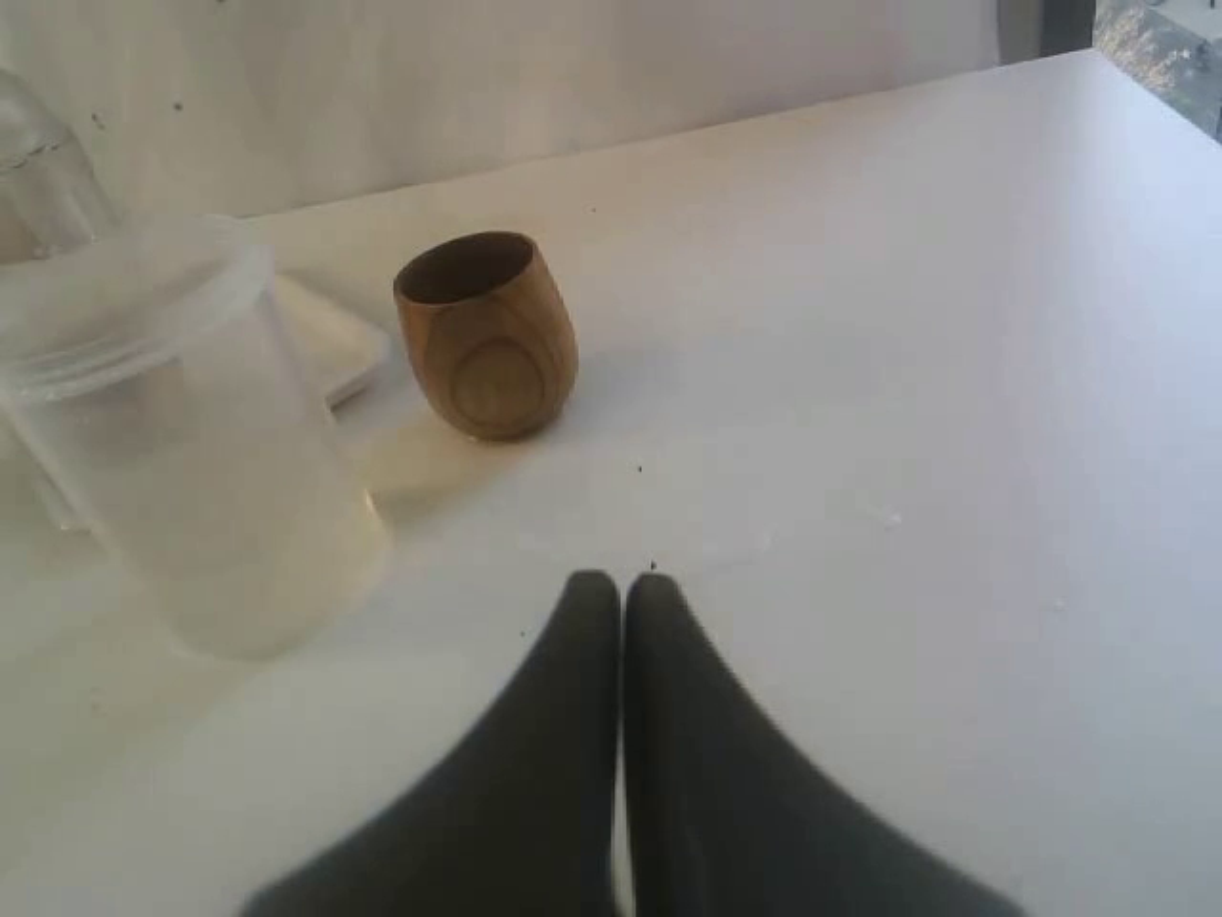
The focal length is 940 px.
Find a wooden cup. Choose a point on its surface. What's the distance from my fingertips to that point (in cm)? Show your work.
Where the fingertips would meet: pixel (620, 678), depth ≈ 12.0 cm
Wooden cup: pixel (485, 323), depth ≈ 42.1 cm
Ahead = object depth − fingertip depth = 42.1 − 12.0 = 30.1 cm
Right of the fingertips ≈ -5.7 cm
Down from the fingertips ≈ -7.4 cm
Straight-line distance = √(ahead² + right² + down²) = √(30.1² + (-5.7)² + (-7.4)²) = 31.5 cm
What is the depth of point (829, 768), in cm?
28.8
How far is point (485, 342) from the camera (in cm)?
42.6
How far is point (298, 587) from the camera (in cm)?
38.7
